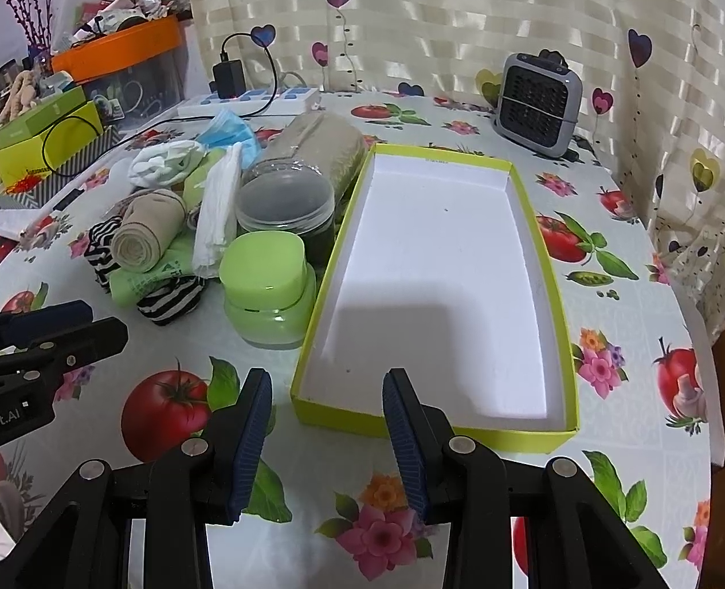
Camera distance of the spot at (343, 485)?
About 165 millimeters from the camera.
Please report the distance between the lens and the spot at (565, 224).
Approximately 319 millimeters.
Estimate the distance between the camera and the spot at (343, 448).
About 179 millimeters from the camera.
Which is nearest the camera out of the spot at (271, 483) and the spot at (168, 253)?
The spot at (271, 483).
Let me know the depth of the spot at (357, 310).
240 millimeters, roughly.
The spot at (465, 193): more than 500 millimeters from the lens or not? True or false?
false
